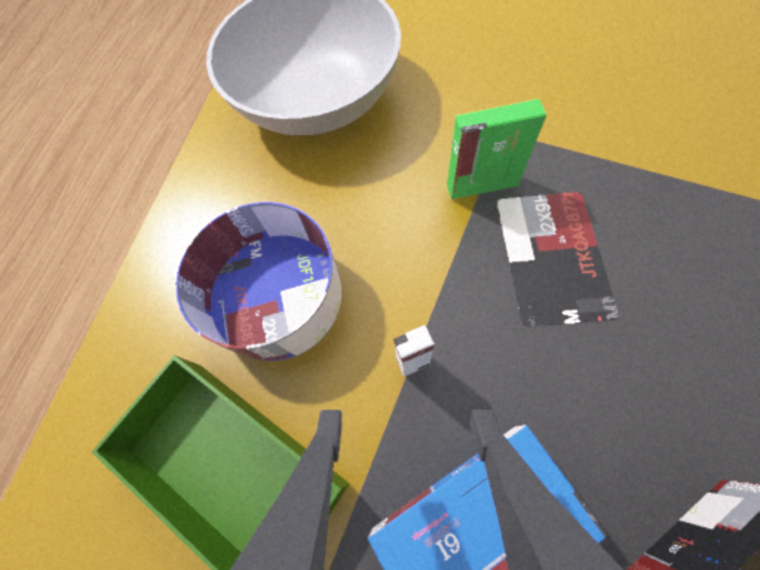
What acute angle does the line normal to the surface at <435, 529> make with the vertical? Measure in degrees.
0

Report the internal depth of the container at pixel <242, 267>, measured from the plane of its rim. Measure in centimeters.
3.5

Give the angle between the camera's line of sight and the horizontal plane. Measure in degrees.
68

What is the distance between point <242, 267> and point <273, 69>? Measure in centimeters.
16.9

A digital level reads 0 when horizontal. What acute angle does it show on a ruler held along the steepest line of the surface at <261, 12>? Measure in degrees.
74

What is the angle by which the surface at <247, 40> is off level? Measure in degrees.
62

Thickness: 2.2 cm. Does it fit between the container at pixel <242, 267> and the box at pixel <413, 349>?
Yep

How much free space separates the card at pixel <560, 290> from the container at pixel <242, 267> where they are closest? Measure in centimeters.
10.4

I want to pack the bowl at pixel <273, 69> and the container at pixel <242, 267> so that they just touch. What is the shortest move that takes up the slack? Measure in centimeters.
5.8

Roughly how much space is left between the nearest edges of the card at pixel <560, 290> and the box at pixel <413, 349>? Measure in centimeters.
5.9

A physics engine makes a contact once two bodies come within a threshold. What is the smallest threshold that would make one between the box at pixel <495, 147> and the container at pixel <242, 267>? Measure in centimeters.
8.6

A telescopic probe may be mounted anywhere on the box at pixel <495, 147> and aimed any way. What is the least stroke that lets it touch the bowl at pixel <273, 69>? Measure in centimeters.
6.3

